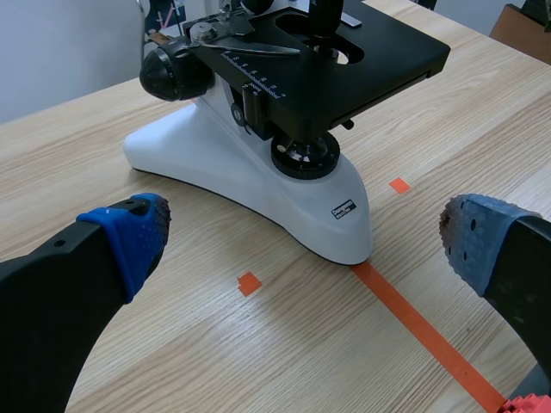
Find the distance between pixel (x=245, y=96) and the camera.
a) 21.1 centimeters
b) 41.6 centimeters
a
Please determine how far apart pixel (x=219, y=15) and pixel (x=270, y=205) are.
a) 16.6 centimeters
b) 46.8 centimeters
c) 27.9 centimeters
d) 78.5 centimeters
a
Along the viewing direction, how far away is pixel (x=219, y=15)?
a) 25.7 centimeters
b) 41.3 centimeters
a
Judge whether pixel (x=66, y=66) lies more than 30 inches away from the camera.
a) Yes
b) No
a
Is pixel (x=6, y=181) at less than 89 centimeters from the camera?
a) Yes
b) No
a
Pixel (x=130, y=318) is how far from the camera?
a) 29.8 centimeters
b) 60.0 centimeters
a
